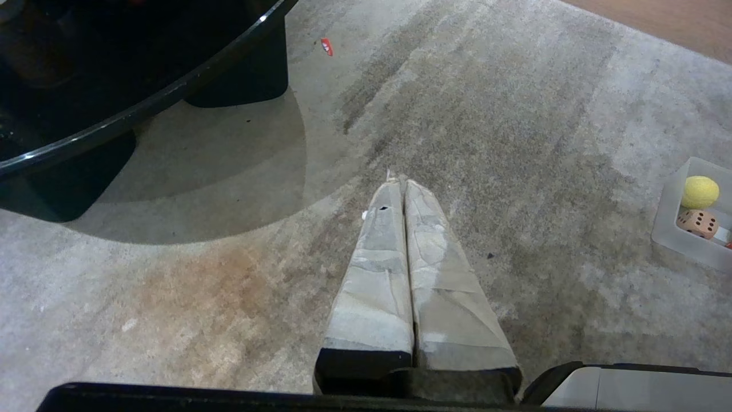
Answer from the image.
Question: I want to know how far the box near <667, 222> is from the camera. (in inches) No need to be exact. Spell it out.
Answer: Twenty-seven inches

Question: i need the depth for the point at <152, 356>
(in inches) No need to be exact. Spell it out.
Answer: Twenty-six inches

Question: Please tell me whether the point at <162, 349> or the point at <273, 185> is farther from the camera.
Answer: The point at <273, 185>

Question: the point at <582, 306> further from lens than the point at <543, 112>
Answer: Nope

